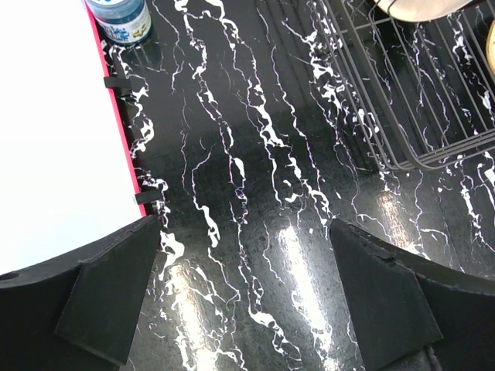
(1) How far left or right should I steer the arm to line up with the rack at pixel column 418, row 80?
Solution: 9 inches to the right
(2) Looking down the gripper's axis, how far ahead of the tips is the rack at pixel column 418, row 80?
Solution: 12 inches
